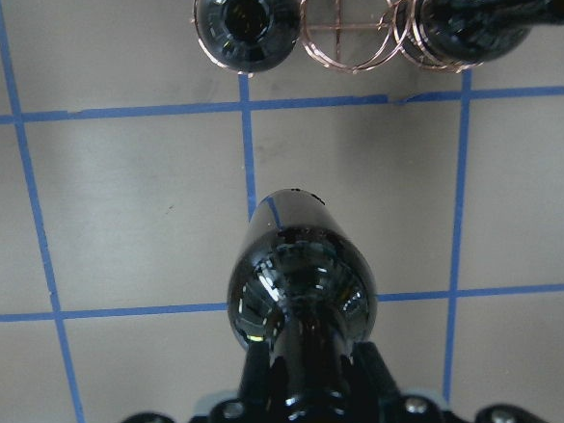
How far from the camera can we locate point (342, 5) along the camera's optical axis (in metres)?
0.450

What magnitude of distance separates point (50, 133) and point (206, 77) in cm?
18.1

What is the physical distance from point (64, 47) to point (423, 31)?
352 mm

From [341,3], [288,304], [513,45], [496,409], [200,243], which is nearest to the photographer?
[496,409]

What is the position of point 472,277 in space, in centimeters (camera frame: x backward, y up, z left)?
(-54.5, -8.0, -23.0)

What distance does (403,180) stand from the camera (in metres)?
0.507

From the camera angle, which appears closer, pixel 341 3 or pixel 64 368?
pixel 341 3

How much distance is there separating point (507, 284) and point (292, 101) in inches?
13.46

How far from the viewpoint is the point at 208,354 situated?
56.5 centimetres

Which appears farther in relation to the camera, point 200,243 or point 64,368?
point 64,368

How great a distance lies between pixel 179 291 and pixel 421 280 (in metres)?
0.291

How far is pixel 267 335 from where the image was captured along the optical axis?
0.617 feet

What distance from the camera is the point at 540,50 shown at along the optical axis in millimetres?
471

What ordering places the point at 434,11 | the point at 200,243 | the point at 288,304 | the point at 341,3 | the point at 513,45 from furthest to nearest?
the point at 200,243 → the point at 341,3 → the point at 434,11 → the point at 513,45 → the point at 288,304

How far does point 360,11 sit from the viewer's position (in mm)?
452

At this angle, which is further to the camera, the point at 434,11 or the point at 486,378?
the point at 486,378

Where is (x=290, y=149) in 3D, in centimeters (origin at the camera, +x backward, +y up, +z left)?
(-49.3, 6.8, -1.0)

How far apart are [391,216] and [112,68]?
34.5 centimetres

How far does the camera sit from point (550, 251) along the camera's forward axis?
1.764 feet

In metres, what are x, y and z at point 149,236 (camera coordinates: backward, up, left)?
(-0.518, -0.029, 0.153)

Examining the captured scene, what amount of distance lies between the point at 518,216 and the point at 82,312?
0.530 metres

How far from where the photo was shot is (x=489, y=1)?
0.928ft

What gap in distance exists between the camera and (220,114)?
1.574ft
